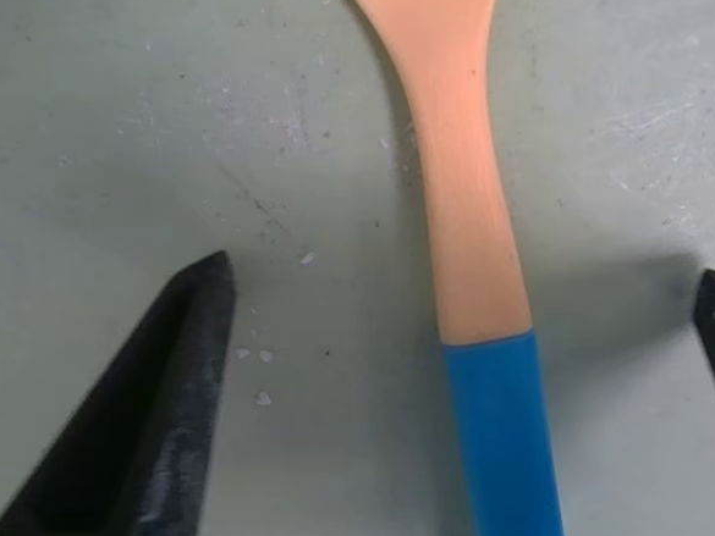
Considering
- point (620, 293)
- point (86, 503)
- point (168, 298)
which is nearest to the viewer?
point (86, 503)

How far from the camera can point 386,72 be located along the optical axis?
0.118 m

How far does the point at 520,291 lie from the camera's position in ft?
0.382

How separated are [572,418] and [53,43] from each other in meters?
0.102

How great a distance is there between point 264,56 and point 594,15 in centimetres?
4.8

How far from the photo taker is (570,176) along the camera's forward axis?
122mm

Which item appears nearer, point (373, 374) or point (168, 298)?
point (168, 298)

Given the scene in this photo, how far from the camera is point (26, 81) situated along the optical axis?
120 mm

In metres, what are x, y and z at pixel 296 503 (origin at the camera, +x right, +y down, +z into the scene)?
(-0.011, 0.043, 0.141)

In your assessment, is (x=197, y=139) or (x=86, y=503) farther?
(x=197, y=139)

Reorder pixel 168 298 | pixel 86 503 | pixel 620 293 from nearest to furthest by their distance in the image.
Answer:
pixel 86 503, pixel 168 298, pixel 620 293

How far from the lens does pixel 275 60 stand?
0.388 feet

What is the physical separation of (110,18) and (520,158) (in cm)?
6.3

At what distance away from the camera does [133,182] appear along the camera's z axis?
0.408ft

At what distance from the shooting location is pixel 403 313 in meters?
0.129

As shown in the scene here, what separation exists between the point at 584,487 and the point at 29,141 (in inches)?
4.30

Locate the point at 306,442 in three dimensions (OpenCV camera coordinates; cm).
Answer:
(-0.9, 3.1, 13.7)

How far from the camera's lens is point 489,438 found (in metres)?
0.119

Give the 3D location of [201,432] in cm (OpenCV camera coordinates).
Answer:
(-2.0, 2.1, 10.1)

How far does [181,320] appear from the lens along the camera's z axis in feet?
0.345

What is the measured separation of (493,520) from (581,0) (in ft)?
0.262

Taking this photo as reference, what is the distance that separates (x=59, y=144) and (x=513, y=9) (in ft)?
0.231
